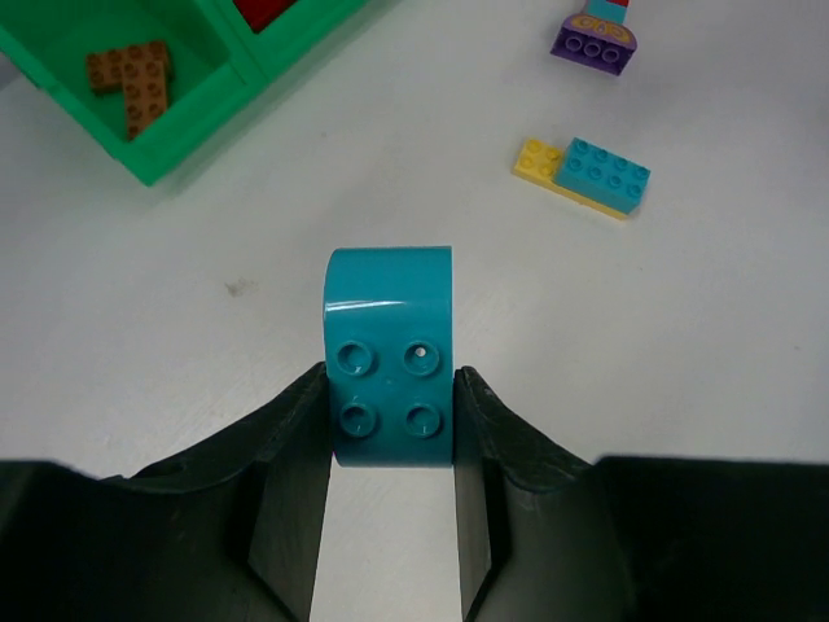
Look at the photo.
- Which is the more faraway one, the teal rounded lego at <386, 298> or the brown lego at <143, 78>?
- Between the teal rounded lego at <386, 298> and the brown lego at <143, 78>, the one lying at greater depth is the brown lego.
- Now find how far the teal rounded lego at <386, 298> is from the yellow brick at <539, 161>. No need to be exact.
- The distance of the yellow brick at <539, 161> from the teal rounded lego at <386, 298> is about 0.32 metres.
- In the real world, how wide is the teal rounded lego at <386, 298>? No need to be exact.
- The breadth of the teal rounded lego at <386, 298> is about 0.03 metres.
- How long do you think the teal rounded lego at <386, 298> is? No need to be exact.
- At its longest, the teal rounded lego at <386, 298> measures roughly 0.06 metres.
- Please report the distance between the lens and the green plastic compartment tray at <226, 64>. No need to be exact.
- Measured from the camera, the green plastic compartment tray at <226, 64> is 0.36 metres away.
